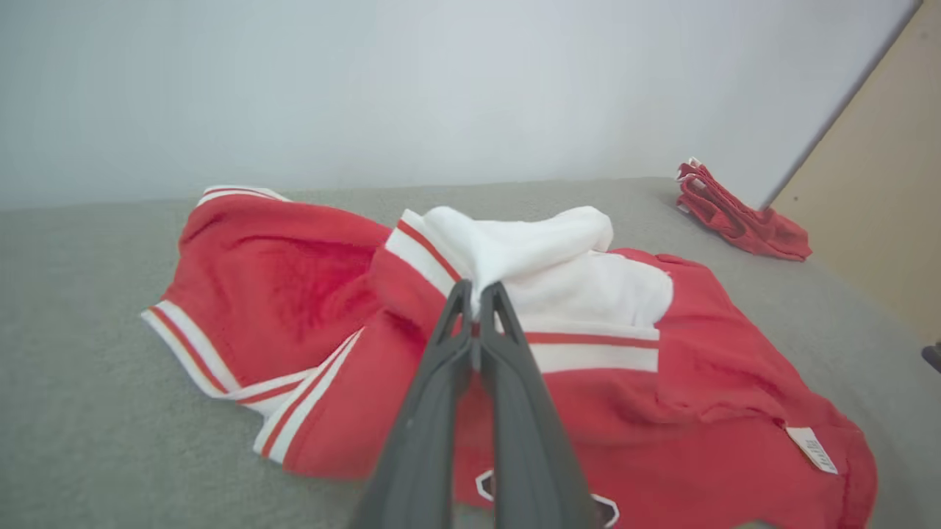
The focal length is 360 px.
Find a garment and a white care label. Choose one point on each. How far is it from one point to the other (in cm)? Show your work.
Garment: pixel (762, 232), depth ≈ 41.4 cm
White care label: pixel (802, 434), depth ≈ 22.6 cm
Difference in the image plane ≈ 19.3 cm
Depth difference = 41.4 - 22.6 = 18.8 cm
Straight-line distance = √(difference in the image plane² + depth difference²) = √(19.3² + 18.8²) = 26.9 cm
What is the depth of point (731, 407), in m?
0.21
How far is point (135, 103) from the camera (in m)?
0.35
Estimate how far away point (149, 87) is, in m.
0.35
